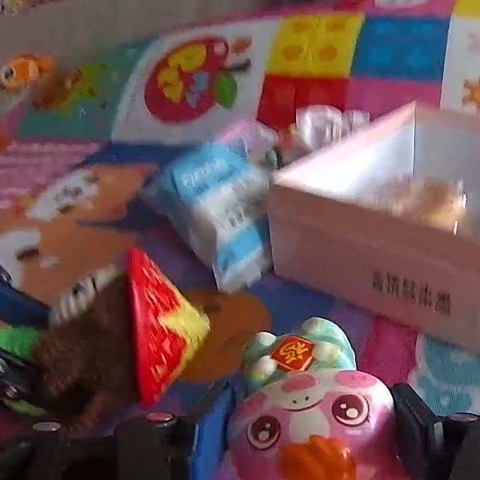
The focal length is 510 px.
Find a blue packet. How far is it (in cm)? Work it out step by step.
Position in the image: (208, 193)
Edges: (187, 242), (268, 176)
Size in the image = sqrt((268 - 187)^2 + (242 - 176)^2) = 104 px
Physical size ≈ 7.3 cm
Depth = focal length * physical size / size in the image = 510 * 7.3 / 104 = 35.8 cm
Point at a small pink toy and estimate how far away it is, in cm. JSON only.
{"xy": [311, 439], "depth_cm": 10.3}
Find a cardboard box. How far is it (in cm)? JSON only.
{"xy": [467, 287], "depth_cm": 24.9}
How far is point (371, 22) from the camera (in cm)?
53.6
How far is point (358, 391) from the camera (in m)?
0.112
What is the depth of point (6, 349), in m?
0.170
